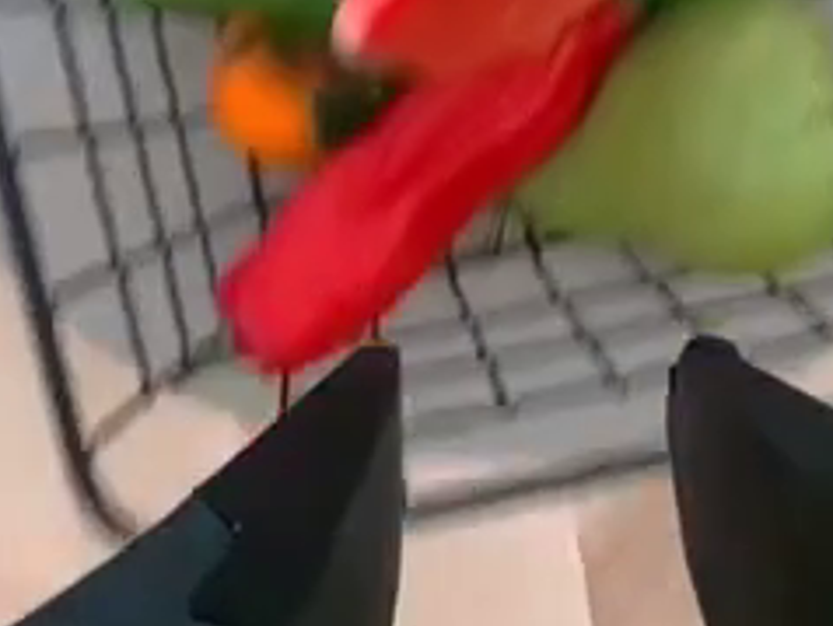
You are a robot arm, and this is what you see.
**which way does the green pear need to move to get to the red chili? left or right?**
Left

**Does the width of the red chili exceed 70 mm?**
No

